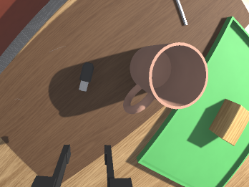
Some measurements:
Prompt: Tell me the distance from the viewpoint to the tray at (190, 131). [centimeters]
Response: 34 cm

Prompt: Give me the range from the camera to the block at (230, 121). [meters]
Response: 0.30 m

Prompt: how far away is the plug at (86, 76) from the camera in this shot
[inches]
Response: 11 in

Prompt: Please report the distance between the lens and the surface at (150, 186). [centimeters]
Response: 36 cm

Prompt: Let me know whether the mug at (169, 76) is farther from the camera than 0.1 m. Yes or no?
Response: yes

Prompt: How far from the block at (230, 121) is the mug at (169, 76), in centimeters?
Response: 13 cm

